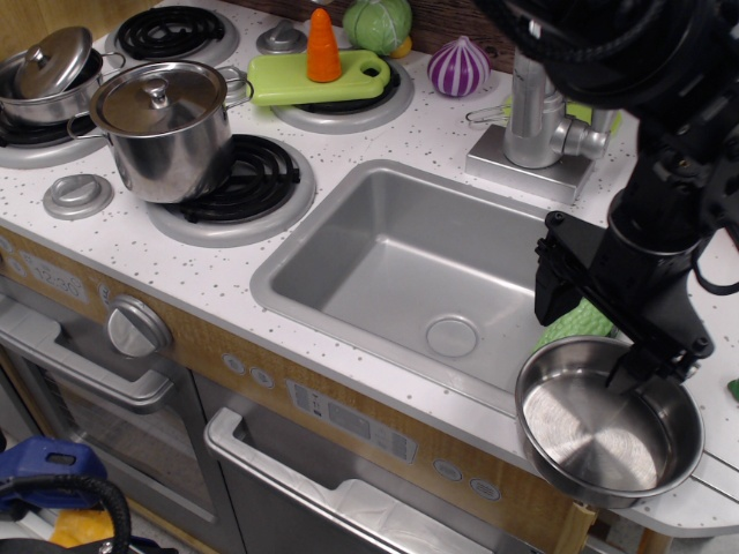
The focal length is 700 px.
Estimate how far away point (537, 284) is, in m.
0.38
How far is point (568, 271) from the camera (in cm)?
36.8
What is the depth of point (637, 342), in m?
0.35
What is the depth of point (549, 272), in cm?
36.8
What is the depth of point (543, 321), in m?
0.40
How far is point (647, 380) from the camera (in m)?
0.34
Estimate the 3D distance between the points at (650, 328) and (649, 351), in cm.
1.6
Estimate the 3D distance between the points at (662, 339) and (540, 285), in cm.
7.0
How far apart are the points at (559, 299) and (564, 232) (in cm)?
4.7
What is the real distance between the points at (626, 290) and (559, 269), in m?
0.04
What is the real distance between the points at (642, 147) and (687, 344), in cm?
9.3
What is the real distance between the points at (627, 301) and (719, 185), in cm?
8.6
